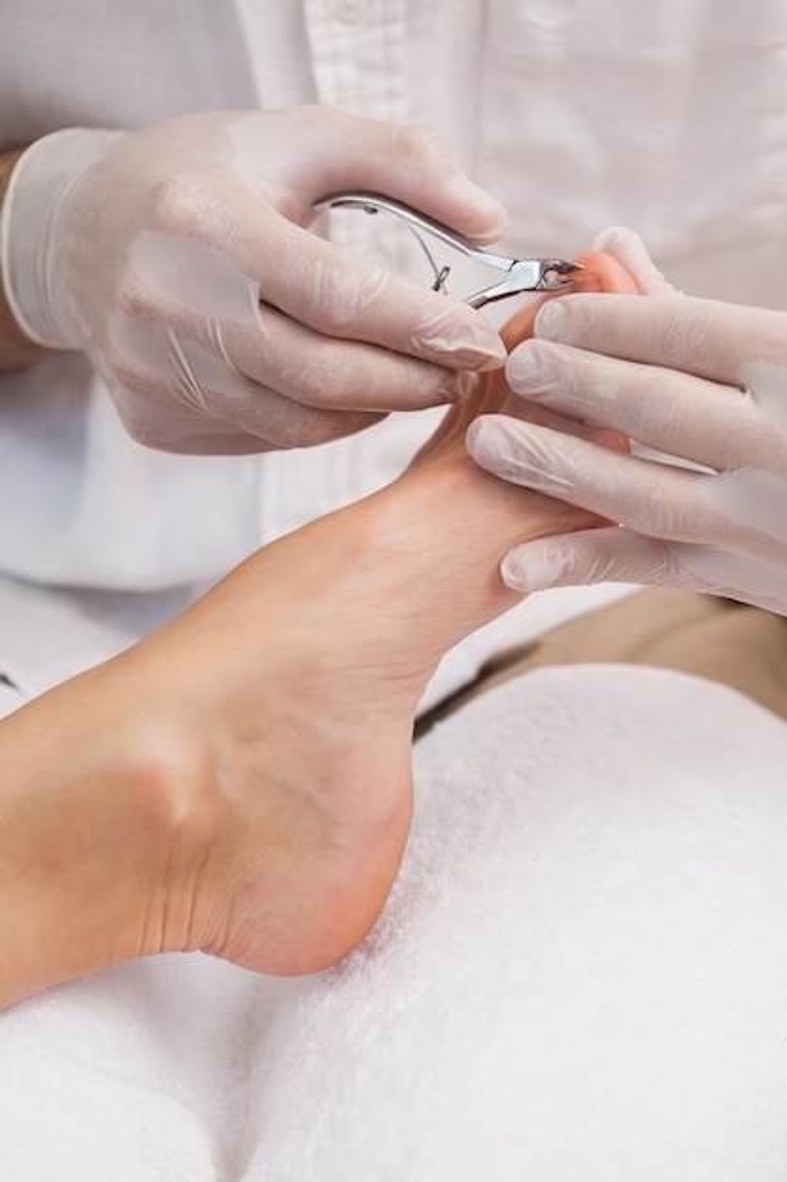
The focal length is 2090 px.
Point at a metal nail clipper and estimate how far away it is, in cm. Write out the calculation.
Location: (440, 233)
Edge pixels: (329, 197), (570, 286)
Size in the image = sqrt((570 - 329)^2 + (286 - 197)^2) = 257 px
Physical size: about 8.5 cm
Depth = focal length * physical size / size in the image = 2090 * 8.5 / 257 = 69.1 cm
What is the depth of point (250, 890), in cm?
68.6
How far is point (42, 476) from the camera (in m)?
0.841
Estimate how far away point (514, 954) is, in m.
0.660
